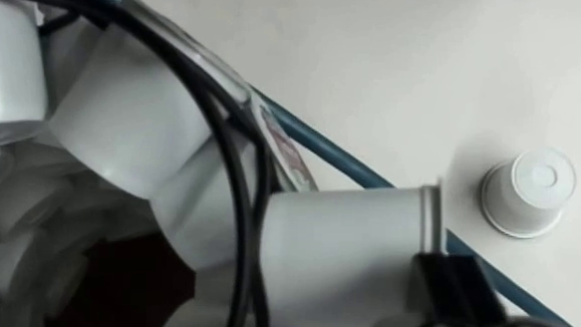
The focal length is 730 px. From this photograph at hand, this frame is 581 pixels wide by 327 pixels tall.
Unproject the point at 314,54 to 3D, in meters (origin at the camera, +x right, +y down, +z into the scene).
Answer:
(0.016, -0.071, 0.485)

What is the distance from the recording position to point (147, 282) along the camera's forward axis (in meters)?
0.400

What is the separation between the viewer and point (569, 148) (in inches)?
17.93

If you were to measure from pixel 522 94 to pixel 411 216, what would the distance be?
31.8 centimetres

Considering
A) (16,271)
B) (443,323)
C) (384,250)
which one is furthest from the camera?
(16,271)

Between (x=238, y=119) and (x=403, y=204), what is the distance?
0.055 metres

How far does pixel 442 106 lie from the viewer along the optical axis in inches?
18.45

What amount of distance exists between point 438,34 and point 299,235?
1.092ft

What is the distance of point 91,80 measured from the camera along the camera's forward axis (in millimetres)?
206

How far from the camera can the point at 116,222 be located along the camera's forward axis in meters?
0.363

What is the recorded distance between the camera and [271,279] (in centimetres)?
18.2

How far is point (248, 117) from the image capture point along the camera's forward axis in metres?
0.213

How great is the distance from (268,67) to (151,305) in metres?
0.176

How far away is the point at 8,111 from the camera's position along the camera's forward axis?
205 millimetres

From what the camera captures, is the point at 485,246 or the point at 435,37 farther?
the point at 435,37

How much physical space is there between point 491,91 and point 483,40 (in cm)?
3.6

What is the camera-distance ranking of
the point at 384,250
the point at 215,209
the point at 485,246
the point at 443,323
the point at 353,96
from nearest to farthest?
the point at 443,323 → the point at 384,250 → the point at 215,209 → the point at 485,246 → the point at 353,96

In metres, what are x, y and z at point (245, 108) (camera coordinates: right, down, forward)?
(-0.013, -0.016, 0.217)

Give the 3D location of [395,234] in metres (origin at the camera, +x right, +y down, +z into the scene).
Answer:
(0.026, 0.018, 0.178)

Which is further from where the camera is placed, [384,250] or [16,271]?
[16,271]

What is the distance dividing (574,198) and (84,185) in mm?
295

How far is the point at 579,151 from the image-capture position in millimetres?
455

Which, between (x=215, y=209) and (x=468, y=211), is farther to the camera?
(x=468, y=211)
